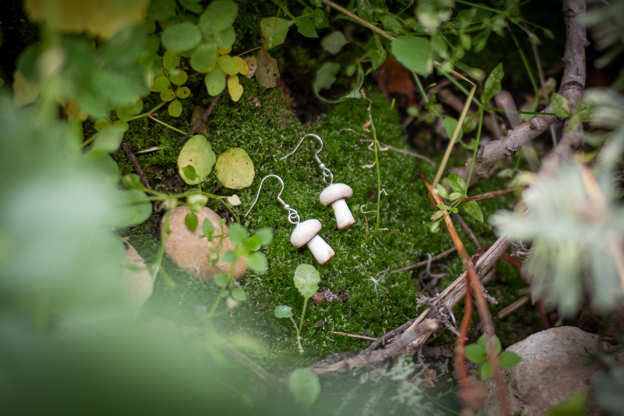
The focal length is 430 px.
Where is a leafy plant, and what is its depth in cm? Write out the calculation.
Position in the image: (306, 291)
Endpoints: (299, 351), (309, 264)
Size in pixels = √((309 − 299)² + (351 − 264)²) = 88 px
Real size ≈ 3.2 cm
Distance = focal length × real size ÷ size in pixels = 430 × 3.2 ÷ 88 = 15.6 cm
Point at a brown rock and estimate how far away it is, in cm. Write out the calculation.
Position in the image: (198, 246)
Endpoints: (163, 217), (239, 279)
Size in pixels = √((239 − 163)² + (279 − 217)²) = 98 px
Real size ≈ 3.6 cm
Distance = focal length × real size ÷ size in pixels = 430 × 3.6 ÷ 98 = 15.8 cm
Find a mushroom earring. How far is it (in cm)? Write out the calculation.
Position in the image: (332, 190)
Endpoints: (304, 135), (349, 224)
Size in pixels = √((349 − 304)² + (224 − 135)²) = 100 px
Real size ≈ 4.0 cm
Distance = focal length × real size ÷ size in pixels = 430 × 4.0 ÷ 100 = 17.2 cm
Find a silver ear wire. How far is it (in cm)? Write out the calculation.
Position in the image: (286, 206)
Endpoints: (259, 186), (299, 220)
Size in pixels = √((299 − 259)² + (220 − 186)²) = 52 px
Real size ≈ 2.1 cm
Distance = focal length × real size ÷ size in pixels = 430 × 2.1 ÷ 52 = 17.4 cm
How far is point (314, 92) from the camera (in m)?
0.195
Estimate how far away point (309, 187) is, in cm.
18.3
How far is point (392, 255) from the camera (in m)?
0.182
